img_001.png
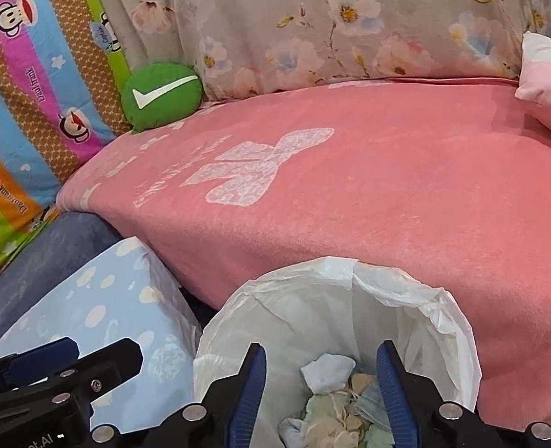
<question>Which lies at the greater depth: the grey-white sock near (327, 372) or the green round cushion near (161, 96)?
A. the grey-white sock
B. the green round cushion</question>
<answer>B.</answer>
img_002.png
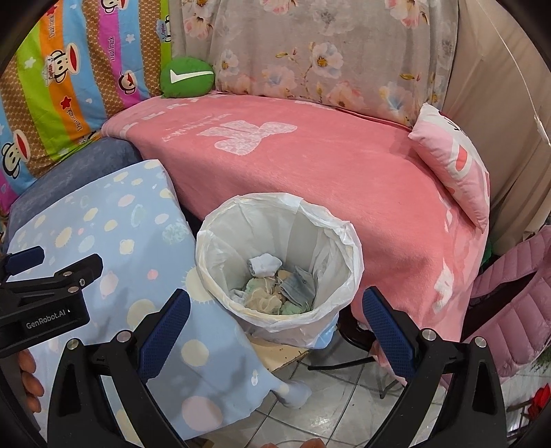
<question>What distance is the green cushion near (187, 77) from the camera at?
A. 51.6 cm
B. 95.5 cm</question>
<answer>B.</answer>
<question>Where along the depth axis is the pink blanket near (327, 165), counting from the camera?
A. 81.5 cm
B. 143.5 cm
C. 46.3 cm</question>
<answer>C.</answer>
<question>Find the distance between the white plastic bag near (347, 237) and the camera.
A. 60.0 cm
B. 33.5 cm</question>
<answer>B.</answer>
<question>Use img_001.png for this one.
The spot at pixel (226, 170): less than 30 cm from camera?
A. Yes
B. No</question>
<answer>B.</answer>
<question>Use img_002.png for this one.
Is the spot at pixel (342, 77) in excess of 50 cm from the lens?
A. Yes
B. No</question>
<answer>A.</answer>
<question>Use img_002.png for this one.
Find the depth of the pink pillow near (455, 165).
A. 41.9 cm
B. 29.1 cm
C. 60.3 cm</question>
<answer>A.</answer>
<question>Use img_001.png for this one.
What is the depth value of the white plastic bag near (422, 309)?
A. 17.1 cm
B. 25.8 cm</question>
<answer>B.</answer>
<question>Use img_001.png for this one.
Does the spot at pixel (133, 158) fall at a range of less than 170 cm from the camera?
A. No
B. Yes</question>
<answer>B.</answer>
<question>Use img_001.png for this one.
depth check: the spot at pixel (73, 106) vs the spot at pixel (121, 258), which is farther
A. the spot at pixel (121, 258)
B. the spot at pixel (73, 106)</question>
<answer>B.</answer>
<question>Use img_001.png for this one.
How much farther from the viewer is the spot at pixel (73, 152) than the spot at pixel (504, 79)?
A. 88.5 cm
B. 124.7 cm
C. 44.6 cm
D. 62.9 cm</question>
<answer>C.</answer>
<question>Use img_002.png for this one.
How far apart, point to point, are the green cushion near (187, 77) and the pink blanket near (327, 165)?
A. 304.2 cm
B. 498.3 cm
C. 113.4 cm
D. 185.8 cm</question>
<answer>C.</answer>
